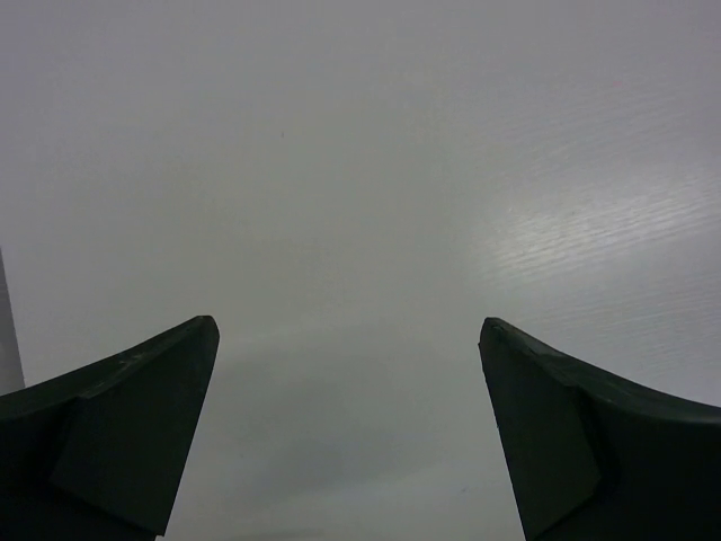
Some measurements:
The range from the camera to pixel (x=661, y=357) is 27.4 cm.
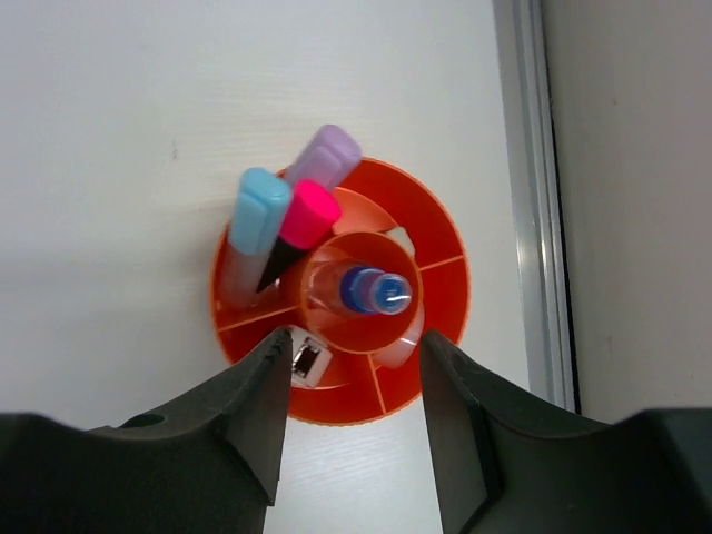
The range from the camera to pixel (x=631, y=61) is 36.7 cm.
